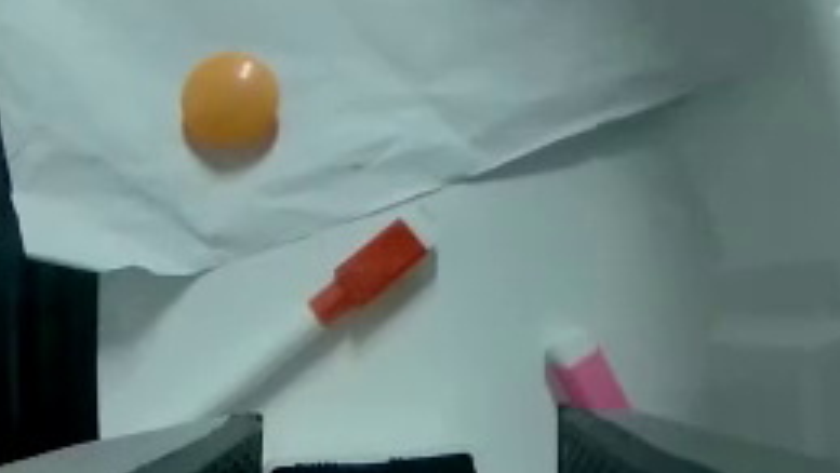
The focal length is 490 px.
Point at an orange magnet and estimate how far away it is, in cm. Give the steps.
Location: (225, 108)
Opposite edges: (180, 110), (277, 110)
Size in the image = 277 - 180 = 97 px
Actual size ≈ 2.9 cm
Depth = focal length × actual size / size in the image = 490 × 2.9 / 97 = 14.6 cm
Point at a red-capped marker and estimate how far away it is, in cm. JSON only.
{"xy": [364, 273], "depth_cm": 13.0}
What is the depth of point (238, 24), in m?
0.15
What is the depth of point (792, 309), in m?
0.15
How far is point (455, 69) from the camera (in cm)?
15.4
